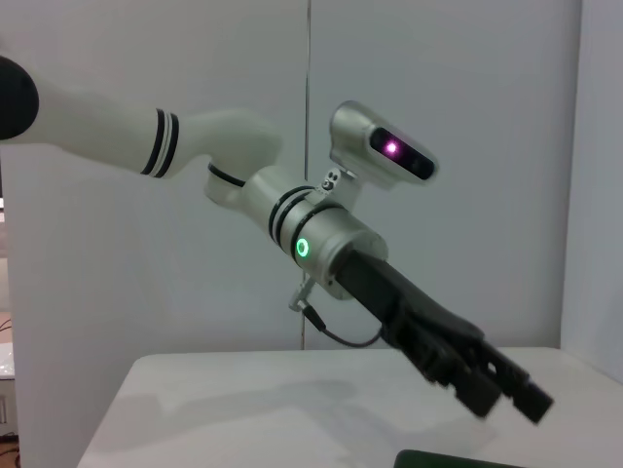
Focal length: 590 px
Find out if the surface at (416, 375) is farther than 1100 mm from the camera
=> No
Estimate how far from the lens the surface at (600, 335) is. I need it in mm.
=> 778 mm
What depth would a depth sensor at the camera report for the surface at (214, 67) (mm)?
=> 721 mm
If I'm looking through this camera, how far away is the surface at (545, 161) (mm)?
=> 808 mm
